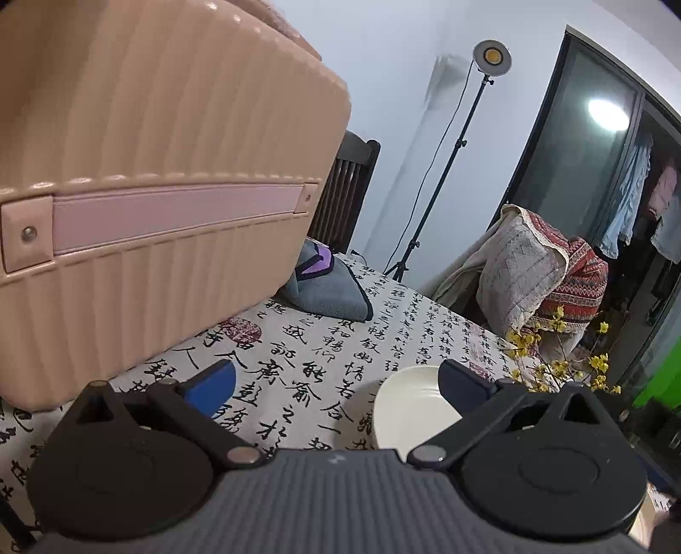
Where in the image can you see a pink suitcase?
(141, 179)

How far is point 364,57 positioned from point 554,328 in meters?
0.72

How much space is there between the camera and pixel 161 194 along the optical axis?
140mm

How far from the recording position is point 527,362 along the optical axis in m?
0.47

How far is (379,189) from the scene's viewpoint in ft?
4.89

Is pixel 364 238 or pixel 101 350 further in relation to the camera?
pixel 364 238

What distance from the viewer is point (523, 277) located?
82.3 centimetres

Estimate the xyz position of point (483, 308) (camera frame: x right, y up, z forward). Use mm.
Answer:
(482, -83, 977)

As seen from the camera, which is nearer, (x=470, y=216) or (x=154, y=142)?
(x=154, y=142)

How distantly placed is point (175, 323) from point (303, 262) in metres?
0.21

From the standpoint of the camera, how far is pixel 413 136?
154.0 cm

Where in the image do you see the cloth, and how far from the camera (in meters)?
(315, 358), 0.300 meters

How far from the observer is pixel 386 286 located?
0.54 metres

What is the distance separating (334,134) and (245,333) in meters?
0.20

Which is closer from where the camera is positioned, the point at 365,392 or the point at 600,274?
the point at 365,392

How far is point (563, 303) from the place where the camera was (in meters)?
0.87

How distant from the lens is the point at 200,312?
0.23 meters

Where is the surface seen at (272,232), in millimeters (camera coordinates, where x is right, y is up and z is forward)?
(-56, 44, 266)

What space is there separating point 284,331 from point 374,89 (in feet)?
2.56
